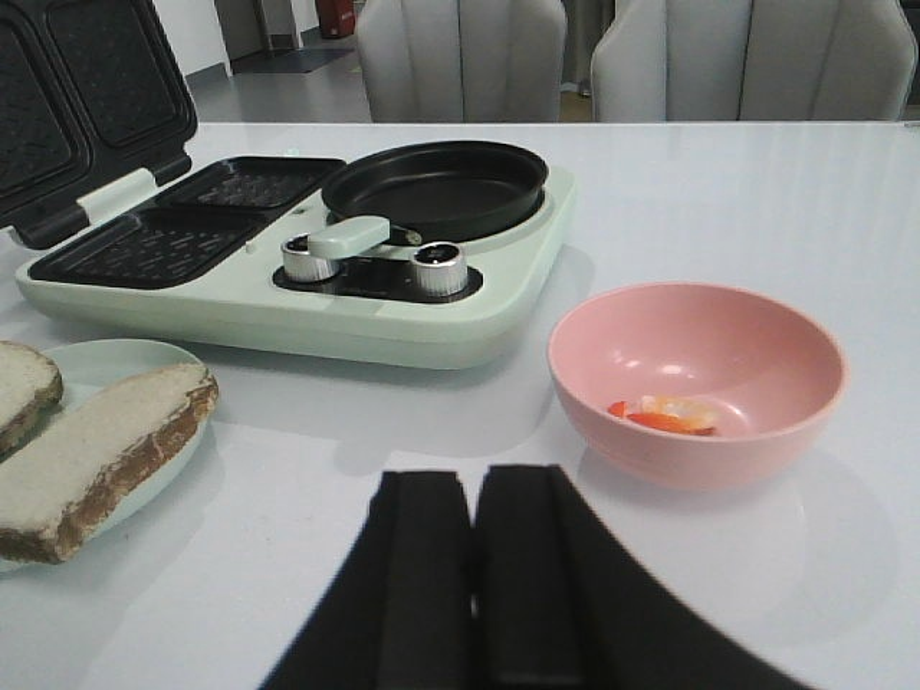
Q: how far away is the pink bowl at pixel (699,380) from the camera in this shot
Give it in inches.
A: Approx. 15.1 inches.
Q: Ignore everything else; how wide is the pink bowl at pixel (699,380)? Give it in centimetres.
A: Approx. 12.1 centimetres.
